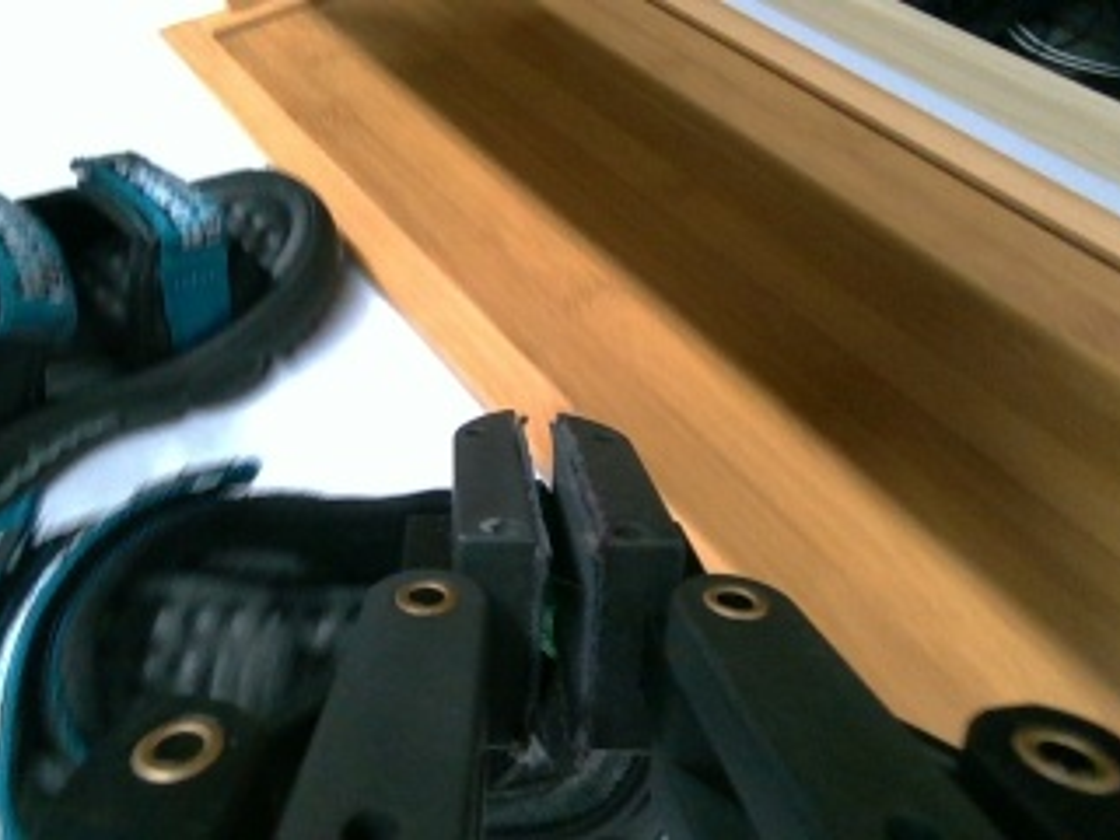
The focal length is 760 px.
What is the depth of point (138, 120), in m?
0.340
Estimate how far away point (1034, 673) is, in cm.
18.4
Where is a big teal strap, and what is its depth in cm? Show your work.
Location: (162, 201)
Edges: (128, 156), (223, 324)
Size in the image = √((223 - 128)² + (324 - 156)²) = 193 px
True size ≈ 5.5 cm
Depth = focal length · true size / size in the image = 760 · 5.5 / 193 = 21.7 cm
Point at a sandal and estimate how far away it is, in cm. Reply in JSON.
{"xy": [33, 323], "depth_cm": 17.9}
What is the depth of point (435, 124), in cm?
32.2
